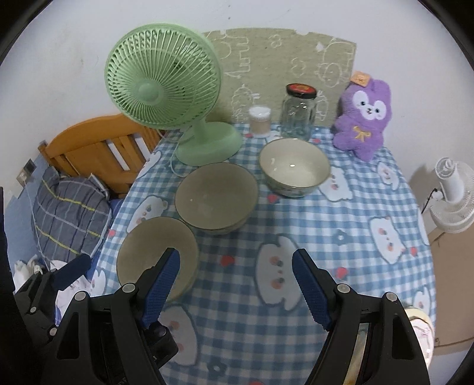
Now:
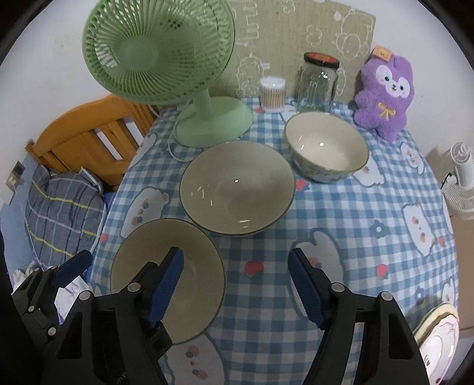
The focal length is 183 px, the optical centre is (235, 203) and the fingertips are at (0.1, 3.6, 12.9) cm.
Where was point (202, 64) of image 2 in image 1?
[198, 100]
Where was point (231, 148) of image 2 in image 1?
[216, 169]
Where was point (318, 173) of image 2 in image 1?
[283, 190]
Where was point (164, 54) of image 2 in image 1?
[169, 91]
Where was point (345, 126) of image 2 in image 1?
[314, 150]
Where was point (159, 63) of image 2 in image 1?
[164, 99]
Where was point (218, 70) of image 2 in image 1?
[210, 106]
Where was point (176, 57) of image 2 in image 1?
[178, 93]
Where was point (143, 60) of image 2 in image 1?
[153, 96]
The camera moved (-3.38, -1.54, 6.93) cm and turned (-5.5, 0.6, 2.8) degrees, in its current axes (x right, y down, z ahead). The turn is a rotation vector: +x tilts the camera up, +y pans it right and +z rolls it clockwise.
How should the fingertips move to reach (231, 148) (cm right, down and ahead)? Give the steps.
Match in image 1: (216, 169)
Lens distortion: small
Without the rotation = (216, 169) rotated by (5.5, -0.6, -2.8) degrees = (211, 151)
Shift in x = 211 - 231 = -20 px
Pixels from centre = 211 - 235 = -24 px
Depth = (focal length * move right - pixels from centre * move ahead) / shift = (183 * (-3.38) - (-24) * 6.93) / (-20) = (-618.54 - (-166.32)) / (-20) = -452.22 / (-20) = 22.6 cm
Right of the camera: about -0.5 cm
Down from the camera: about -7.0 cm
From the fingertips = (right, down, depth) - fingertips = (-0.5, -7.0, 22.6) - (0.1, 3.6, 12.9) = (-0.6, -10.6, 9.7) cm
Would closing now pinch that exact spot? no
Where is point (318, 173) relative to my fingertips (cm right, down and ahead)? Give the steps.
Match in image 1: (283, 190)
Lens distortion: too large to triangulate
Estimated depth: about 21.0 cm
Right of the camera: about 10.3 cm
Down from the camera: about -3.7 cm
From the fingertips = (right, down, depth) - fingertips = (10.3, -3.7, 21.0) - (0.1, 3.6, 12.9) = (10.2, -7.3, 8.1) cm
Would closing now pinch that exact spot? no
